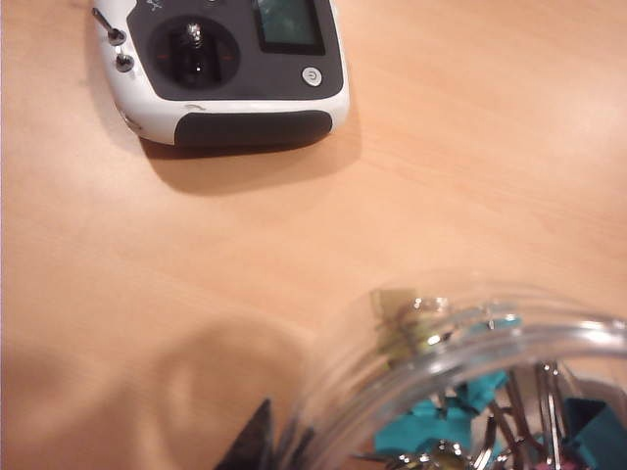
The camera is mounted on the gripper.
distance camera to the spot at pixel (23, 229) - 0.274 meters.
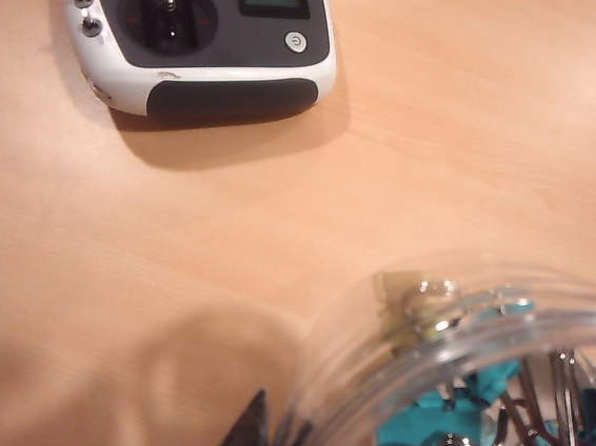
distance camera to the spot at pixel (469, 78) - 0.342 meters.
